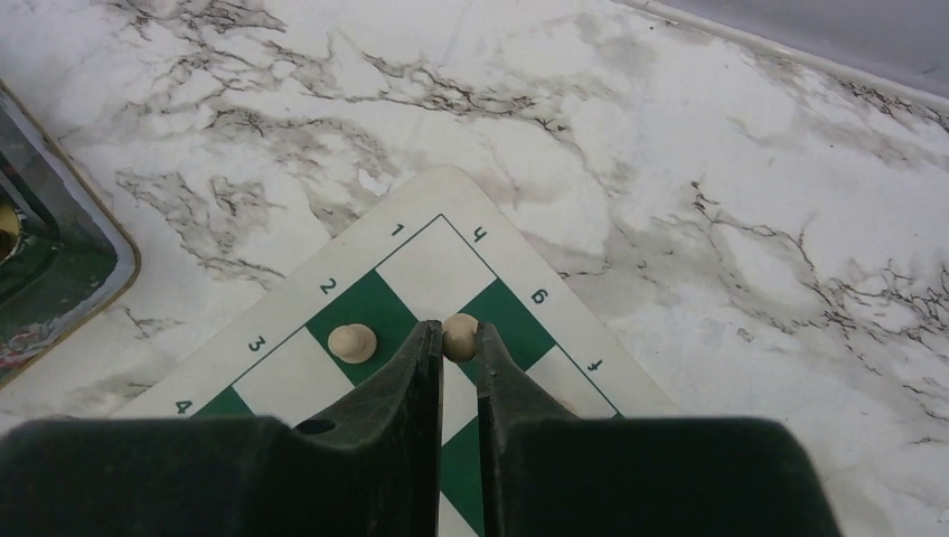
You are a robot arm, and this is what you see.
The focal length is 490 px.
Q1. How much farther forward along the gripper's pointing direction is the beige pawn seen at (350, 341) than the fingertips? (in cm) Round it. Answer in a sentence.
A1. In the pointing direction, the distance still to close between the jaws and the beige pawn seen at (350, 341) is 1cm.

Q2. Tell me how much farther the gripper must advance to line up with the white square seen at (437, 274). (in cm) Round it. Answer in a sentence.
A2. To be level with the white square seen at (437, 274), the gripper must still advance 5cm.

Q3. Lateral offset direction of the beige pawn seen at (350, 341) relative to the TCP: left or right? Answer in a sentence.
A3. To grasp the beige pawn seen at (350, 341), the jaws have to slide left.

Q4. Compared with the jaws, is the white square seen at (437, 274) on the left or the right? Answer in a sentence.
A4. Measured against the claw, the white square seen at (437, 274) lies left.

